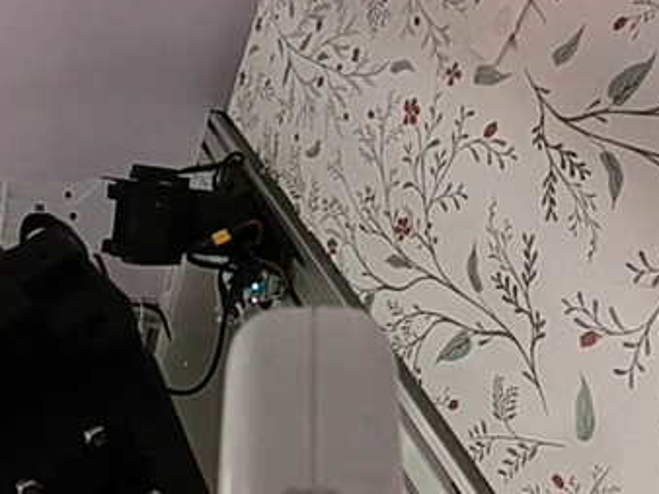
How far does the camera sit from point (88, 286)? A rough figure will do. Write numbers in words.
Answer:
Fifteen centimetres
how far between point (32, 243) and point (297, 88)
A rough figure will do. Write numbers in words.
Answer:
Forty-six centimetres
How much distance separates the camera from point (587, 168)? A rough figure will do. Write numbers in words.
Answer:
Thirty centimetres
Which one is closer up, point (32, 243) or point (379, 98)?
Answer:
Point (32, 243)
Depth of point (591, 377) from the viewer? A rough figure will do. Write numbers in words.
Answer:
Twenty-nine centimetres
